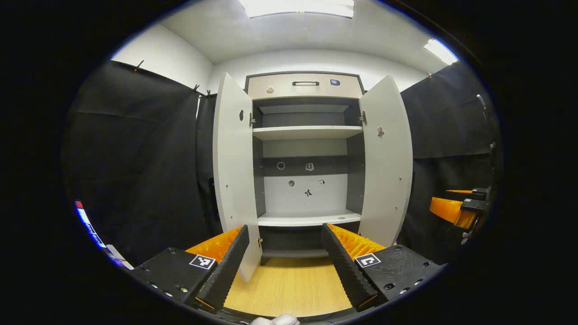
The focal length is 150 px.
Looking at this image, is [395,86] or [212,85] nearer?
[395,86]

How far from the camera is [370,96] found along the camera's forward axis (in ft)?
1.311

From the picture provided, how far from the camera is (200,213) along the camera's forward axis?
3.005ft

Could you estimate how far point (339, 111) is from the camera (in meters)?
0.702

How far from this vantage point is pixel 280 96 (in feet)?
1.709

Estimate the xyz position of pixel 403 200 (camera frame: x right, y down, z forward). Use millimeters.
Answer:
(302, 107, 276)

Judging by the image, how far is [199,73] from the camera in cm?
114.0

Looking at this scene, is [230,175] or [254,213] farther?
[254,213]

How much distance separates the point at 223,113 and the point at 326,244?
38.4cm

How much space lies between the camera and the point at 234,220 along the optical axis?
1.219 feet

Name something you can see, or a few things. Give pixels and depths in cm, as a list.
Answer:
- drawer [305,85]: 51.3 cm
- shoe cabinet [307,154]: 80.0 cm

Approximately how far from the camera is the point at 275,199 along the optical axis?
0.814 m

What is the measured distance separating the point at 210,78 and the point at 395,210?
2126 millimetres

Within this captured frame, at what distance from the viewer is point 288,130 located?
546 mm

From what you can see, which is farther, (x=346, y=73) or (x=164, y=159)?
(x=164, y=159)

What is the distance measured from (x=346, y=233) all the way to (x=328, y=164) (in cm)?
70.8

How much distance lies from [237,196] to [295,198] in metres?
0.456

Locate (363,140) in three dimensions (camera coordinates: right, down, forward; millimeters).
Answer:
(313, -114, 531)
